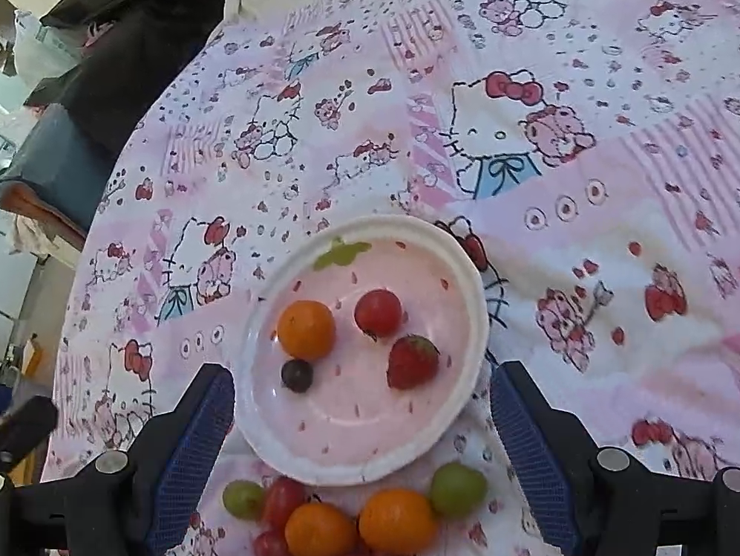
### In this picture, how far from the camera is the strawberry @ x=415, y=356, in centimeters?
about 27.4 cm

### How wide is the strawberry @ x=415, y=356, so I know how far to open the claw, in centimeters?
about 3.2 cm

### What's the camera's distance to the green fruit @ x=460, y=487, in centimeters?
about 21.0 cm

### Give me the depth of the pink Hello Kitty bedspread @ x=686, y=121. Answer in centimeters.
about 24.2 cm

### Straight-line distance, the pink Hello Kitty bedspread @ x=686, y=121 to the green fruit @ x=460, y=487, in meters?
about 0.270 m

